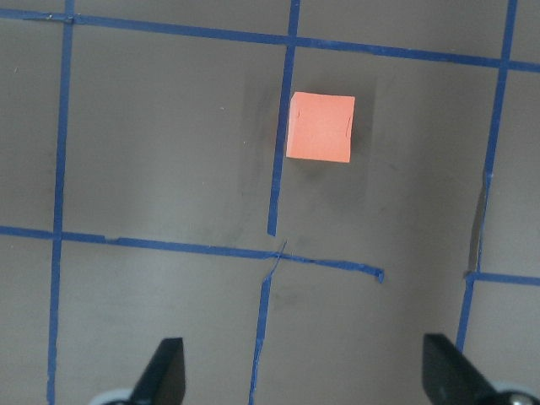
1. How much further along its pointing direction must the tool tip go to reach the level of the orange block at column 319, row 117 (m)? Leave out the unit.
0.233
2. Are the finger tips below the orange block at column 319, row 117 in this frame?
yes
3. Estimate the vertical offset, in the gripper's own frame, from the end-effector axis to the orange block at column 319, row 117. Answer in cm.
11.5 up
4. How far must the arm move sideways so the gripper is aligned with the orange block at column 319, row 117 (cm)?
3.3 to the right
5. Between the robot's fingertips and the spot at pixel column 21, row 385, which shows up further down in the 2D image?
the spot at pixel column 21, row 385
